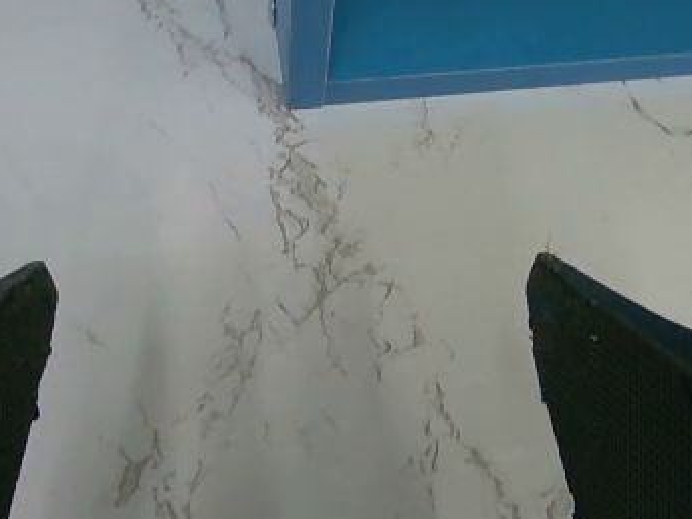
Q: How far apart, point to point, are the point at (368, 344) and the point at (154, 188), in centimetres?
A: 7.9
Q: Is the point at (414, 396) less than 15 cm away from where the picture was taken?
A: Nope
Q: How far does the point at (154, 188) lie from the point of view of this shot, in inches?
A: 9.2
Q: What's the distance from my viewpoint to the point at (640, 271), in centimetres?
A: 23.5
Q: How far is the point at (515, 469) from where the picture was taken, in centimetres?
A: 21.0
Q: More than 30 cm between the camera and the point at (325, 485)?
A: Nope
